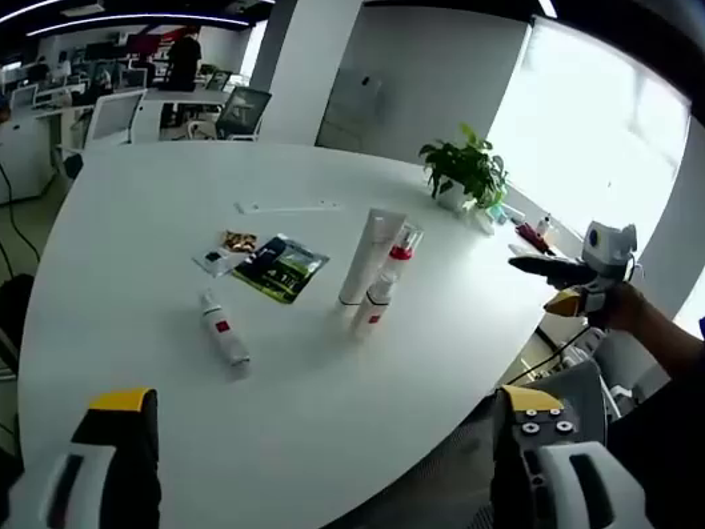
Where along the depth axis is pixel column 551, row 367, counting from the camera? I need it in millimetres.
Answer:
About 1769 mm.
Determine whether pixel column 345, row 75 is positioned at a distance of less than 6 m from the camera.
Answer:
Yep.
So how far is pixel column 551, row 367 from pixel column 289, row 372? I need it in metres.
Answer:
About 2.352 m.
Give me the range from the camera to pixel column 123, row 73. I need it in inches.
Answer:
About 83.9 in.
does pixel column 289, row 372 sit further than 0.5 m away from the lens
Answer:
Nope.
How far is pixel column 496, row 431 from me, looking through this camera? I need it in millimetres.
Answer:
About 86 mm.
